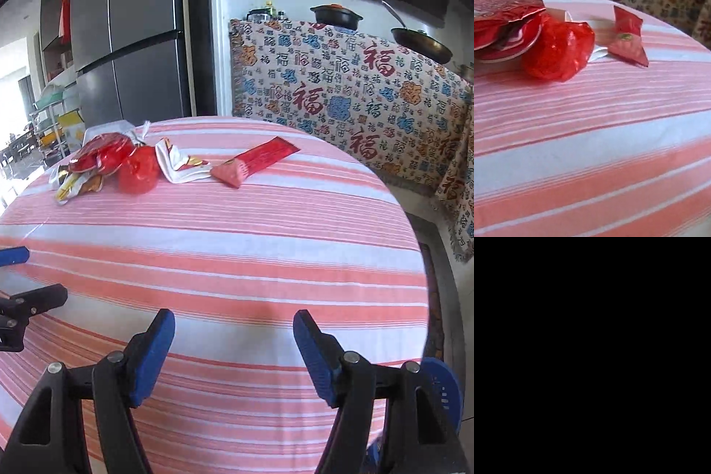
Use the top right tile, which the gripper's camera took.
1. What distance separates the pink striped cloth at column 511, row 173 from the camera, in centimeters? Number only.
12
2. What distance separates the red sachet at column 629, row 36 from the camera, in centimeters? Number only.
24
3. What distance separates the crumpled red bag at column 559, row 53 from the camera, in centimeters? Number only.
15
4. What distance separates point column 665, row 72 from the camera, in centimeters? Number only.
25
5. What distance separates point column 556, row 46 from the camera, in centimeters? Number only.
15
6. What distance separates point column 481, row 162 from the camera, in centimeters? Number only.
12
